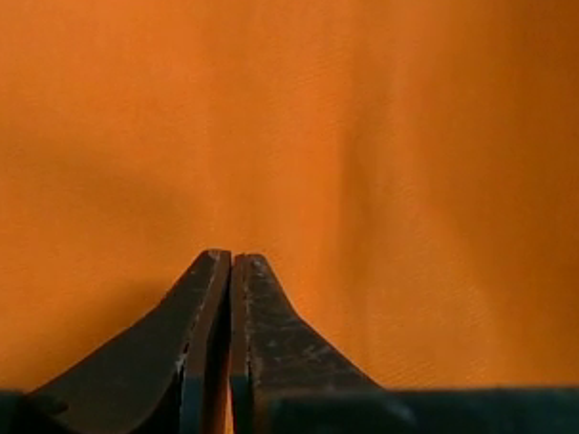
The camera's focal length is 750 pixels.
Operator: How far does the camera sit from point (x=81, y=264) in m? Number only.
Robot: 0.164
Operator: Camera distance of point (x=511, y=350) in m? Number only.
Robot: 0.189
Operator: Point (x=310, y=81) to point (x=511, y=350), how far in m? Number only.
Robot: 0.084
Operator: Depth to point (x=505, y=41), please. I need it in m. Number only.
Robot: 0.212
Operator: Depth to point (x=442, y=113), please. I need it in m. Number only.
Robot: 0.200
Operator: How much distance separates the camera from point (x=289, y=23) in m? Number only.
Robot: 0.190
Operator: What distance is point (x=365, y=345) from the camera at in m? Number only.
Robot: 0.178
